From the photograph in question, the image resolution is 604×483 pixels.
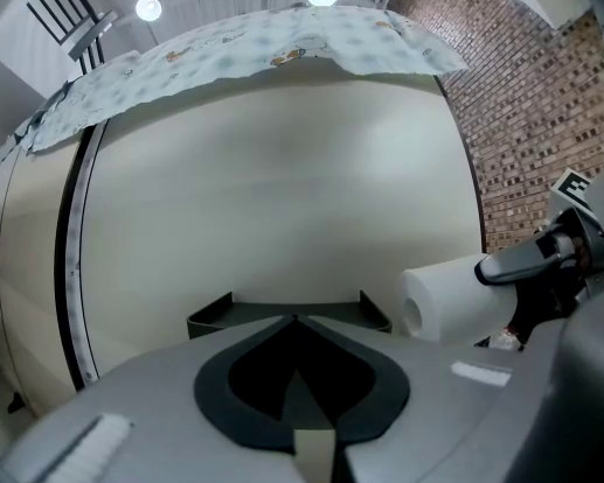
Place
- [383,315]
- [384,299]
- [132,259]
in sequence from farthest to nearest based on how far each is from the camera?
1. [132,259]
2. [384,299]
3. [383,315]

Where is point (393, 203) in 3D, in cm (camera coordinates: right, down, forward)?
(12.6, -5.1, 22.7)

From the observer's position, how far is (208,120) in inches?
9.92

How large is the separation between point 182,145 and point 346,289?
361 mm

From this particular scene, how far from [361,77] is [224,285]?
42.4cm

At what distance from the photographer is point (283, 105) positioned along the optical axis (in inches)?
9.67

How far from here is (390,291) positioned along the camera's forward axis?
0.723 feet

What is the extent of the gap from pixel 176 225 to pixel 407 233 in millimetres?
344

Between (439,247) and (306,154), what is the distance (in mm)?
235

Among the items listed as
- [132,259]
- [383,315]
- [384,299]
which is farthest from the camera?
[132,259]

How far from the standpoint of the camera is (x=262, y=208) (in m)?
0.236

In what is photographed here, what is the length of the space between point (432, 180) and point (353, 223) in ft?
0.484

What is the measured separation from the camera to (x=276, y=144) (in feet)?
0.792

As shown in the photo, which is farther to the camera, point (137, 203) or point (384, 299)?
point (137, 203)

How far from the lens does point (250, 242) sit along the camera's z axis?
0.234 m

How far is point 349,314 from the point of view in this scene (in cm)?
17.3

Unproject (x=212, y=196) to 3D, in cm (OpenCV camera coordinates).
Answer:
(-13.6, -6.8, 24.2)

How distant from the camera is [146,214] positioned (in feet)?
0.816

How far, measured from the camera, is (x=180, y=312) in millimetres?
234

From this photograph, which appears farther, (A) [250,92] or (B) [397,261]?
(A) [250,92]

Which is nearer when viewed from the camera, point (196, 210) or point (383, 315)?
point (383, 315)

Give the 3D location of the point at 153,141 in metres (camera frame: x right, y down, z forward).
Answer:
(-0.301, -0.203, 0.259)

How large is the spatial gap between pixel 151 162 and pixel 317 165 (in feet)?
1.041
